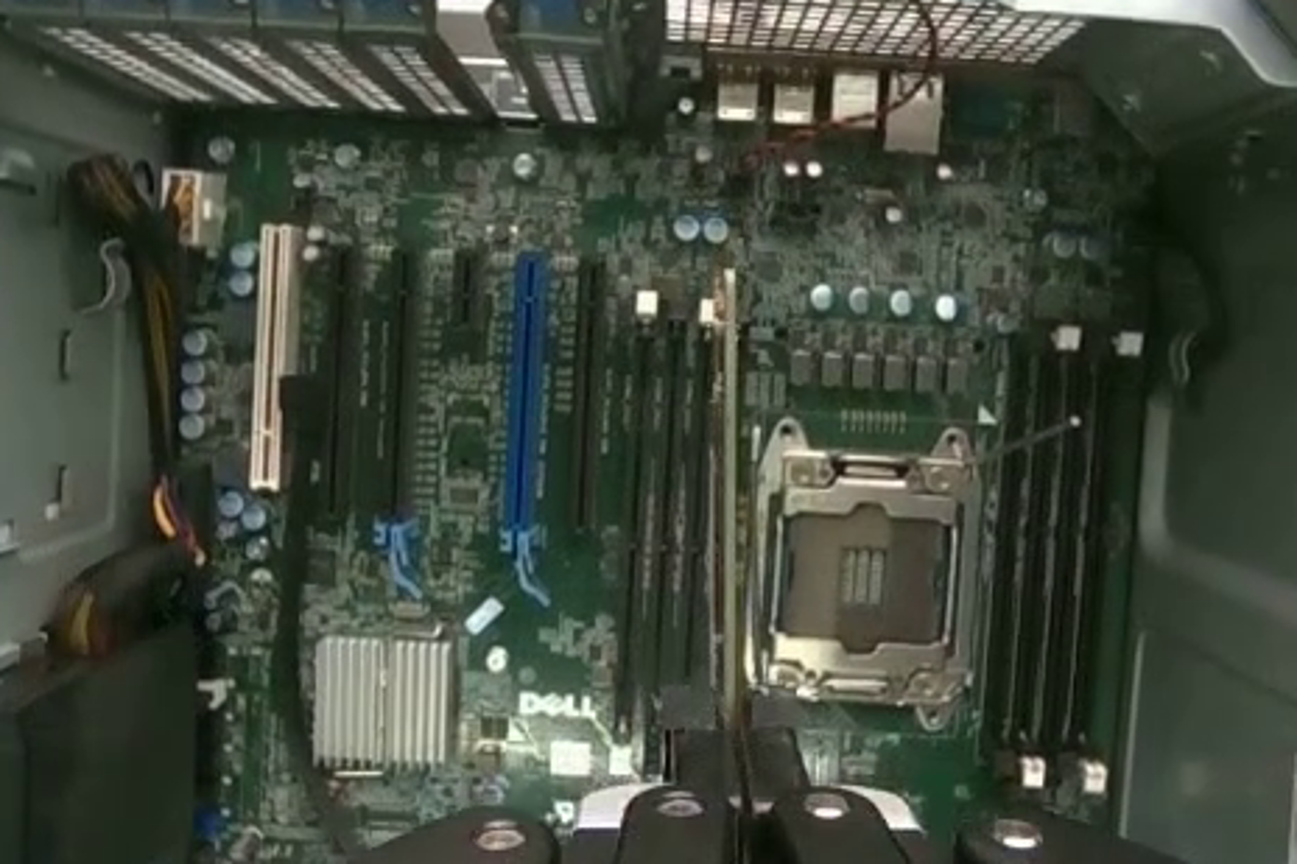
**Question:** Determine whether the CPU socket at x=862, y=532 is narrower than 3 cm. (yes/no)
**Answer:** no

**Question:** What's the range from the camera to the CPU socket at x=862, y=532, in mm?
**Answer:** 369 mm

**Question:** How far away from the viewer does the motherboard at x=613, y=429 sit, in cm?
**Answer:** 37.0 cm

